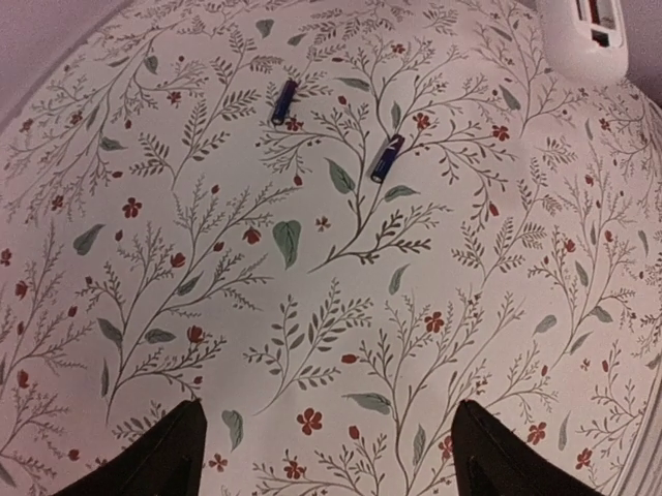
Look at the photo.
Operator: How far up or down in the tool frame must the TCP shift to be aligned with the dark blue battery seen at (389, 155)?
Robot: 39 mm up
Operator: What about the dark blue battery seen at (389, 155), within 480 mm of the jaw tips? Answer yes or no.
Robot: Yes
